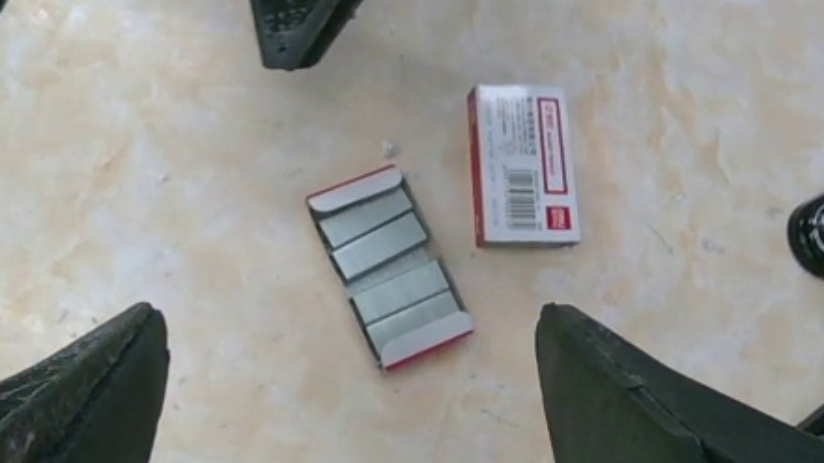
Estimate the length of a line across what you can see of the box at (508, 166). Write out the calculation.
Actual size ≈ 4.2 cm
Edges: (471, 169), (572, 162)
Size in pixels = sqrt((572 - 471)^2 + (169 - 162)^2) = 101 px
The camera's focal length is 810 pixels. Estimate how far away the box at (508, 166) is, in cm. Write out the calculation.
Distance from the camera = focal length * actual size / size in pixels = 810 * 4.2 / 101 = 33.7 cm
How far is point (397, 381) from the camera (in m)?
0.30
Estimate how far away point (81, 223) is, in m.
0.30
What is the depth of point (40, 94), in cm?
31.2
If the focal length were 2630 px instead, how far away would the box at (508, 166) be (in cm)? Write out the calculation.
Distance from the camera = focal length * actual size / size in pixels = 2630 * 4.2 / 101 = 109.4 cm
